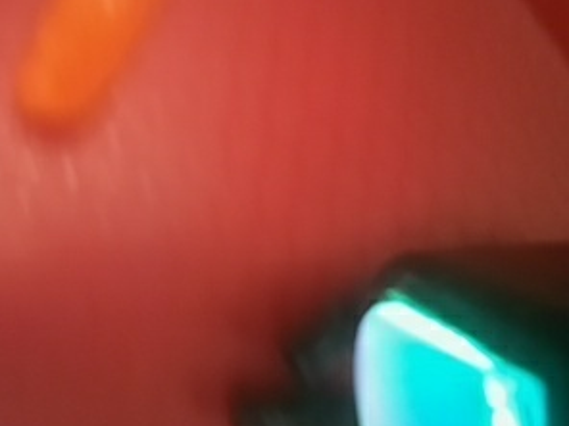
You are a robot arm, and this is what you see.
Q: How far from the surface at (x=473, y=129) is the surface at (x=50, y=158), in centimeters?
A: 10cm
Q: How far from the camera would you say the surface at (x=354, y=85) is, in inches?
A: 6in
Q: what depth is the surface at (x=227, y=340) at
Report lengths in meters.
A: 0.14m
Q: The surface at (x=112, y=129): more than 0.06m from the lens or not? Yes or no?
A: yes
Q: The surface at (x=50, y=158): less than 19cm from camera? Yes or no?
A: yes
